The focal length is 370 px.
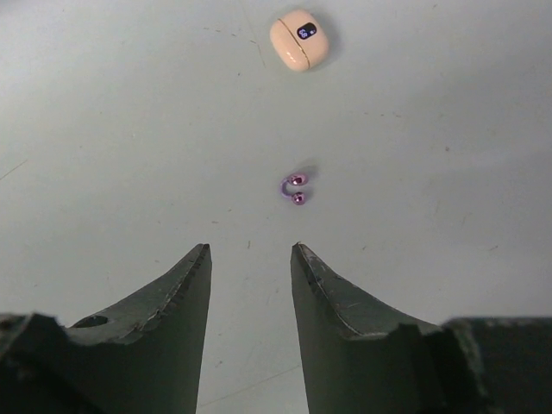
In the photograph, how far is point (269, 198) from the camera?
1.135 ft

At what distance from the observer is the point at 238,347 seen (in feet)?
1.095

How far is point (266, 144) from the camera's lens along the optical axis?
1.146 ft

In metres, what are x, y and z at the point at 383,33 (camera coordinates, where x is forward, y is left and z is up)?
(0.370, -0.105, 0.171)

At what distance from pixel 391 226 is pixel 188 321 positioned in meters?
0.295

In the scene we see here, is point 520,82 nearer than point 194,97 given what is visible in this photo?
No

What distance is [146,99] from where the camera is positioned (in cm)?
33.9

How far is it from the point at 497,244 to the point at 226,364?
28.1cm

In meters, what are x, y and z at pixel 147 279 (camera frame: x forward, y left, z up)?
(0.329, 0.117, -0.066)

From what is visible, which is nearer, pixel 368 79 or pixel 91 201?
pixel 91 201

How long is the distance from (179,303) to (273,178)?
0.881ft

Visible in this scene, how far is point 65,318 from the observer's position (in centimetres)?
31.8

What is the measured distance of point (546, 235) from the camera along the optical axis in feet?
1.229

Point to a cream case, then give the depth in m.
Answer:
(300,39), 0.335 m

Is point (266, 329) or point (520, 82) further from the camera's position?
point (520, 82)

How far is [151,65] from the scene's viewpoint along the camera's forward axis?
342 mm

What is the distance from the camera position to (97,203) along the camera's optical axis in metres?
0.328

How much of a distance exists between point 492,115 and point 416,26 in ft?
0.380
